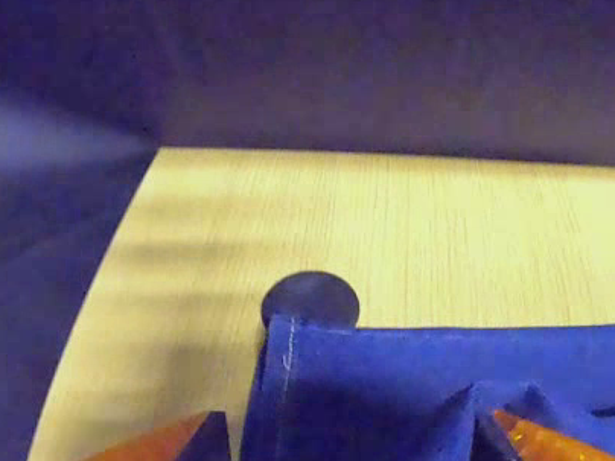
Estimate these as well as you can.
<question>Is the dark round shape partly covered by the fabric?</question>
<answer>Yes, the fabric's edge overlaps the lower part of the dark round shape.</answer>
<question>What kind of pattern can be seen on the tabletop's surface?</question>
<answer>It has fine, straight wood-grain lines running along it.</answer>
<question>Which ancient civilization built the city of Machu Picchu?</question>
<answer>Machu Picchu was built by the Inca in the 15th century.</answer>
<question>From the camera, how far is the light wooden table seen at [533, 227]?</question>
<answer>28.1 cm</answer>
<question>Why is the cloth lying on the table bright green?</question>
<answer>It's actually blue.</answer>
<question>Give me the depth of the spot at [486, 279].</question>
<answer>26.5 cm</answer>
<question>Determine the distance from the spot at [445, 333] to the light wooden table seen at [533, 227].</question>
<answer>10.4 cm</answer>
